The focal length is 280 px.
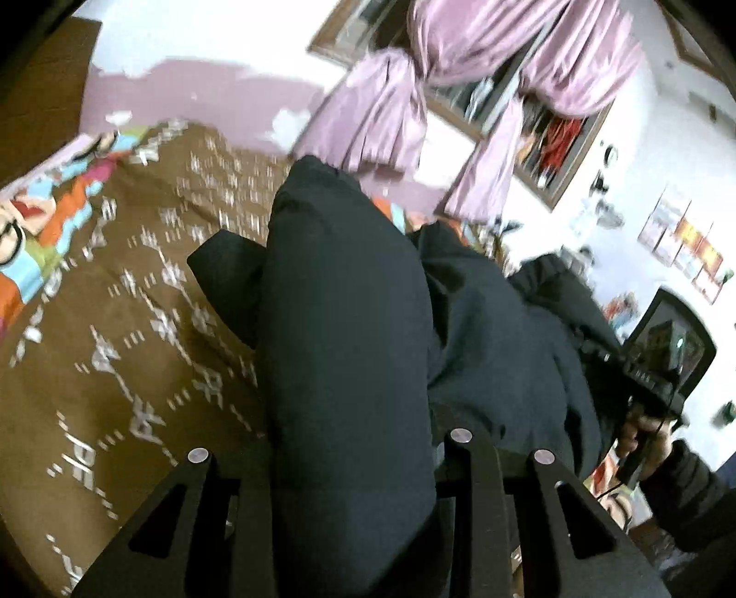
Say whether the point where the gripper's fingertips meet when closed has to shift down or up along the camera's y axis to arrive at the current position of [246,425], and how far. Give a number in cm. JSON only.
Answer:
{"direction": "down", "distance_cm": 5.7}

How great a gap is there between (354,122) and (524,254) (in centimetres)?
105.3

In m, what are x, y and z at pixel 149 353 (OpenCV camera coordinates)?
(-0.187, 0.037, 0.186)

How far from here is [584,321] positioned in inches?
10.45

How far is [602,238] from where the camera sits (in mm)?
1805

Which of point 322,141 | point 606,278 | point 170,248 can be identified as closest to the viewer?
point 170,248

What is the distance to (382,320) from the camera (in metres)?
0.102

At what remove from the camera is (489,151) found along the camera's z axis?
1.087 m

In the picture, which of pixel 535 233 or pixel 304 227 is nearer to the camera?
pixel 304 227

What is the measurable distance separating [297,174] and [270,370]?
0.126 metres

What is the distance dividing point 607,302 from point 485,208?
1.611 meters

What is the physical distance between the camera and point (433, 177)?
1.178 meters

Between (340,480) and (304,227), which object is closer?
(340,480)

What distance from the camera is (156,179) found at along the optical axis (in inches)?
15.61

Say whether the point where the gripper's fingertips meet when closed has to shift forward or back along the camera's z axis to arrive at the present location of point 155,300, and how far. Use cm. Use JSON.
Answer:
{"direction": "forward", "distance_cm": 9.2}

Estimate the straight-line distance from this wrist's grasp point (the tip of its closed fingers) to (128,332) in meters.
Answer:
0.224

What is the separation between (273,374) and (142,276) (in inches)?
10.27

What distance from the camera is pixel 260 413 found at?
210 mm

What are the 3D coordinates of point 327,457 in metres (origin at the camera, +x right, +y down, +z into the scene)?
(-0.012, 0.042, 0.073)

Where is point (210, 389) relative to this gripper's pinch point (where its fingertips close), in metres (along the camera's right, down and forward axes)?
(-0.131, 0.031, 0.070)

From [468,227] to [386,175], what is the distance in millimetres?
469

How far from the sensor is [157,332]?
0.203m

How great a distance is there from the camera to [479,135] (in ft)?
3.526

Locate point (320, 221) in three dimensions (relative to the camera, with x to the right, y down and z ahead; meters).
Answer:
(-0.021, -0.038, 0.117)

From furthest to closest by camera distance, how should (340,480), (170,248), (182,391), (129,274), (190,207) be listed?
(190,207) → (170,248) → (129,274) → (182,391) → (340,480)
